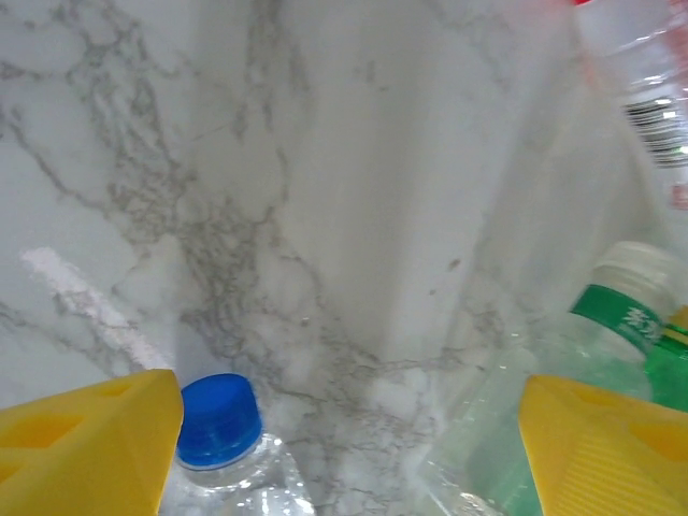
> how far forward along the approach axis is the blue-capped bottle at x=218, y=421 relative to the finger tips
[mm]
24 millimetres.
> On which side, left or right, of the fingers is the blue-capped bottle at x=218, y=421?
Left.
